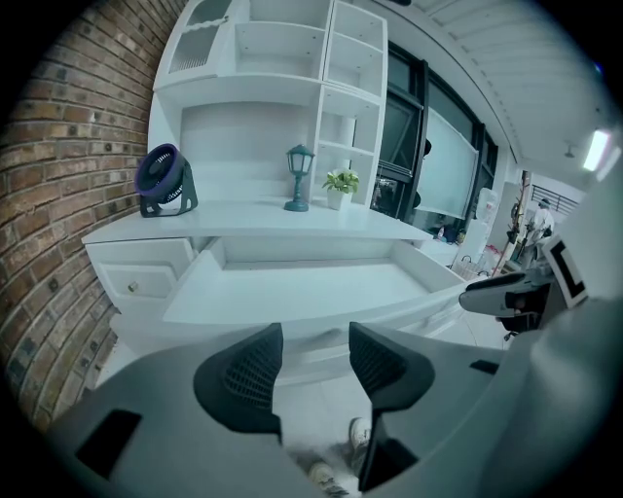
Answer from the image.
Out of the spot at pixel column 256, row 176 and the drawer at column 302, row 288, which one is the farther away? The spot at pixel column 256, row 176.
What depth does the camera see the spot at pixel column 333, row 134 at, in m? About 0.765 metres.
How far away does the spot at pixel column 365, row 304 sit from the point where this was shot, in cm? About 28.7 centimetres.
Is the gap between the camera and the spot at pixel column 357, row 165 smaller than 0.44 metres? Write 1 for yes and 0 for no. 0
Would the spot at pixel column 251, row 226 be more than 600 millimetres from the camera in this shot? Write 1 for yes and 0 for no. 0
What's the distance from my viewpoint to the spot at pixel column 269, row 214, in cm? About 35.5 centimetres.
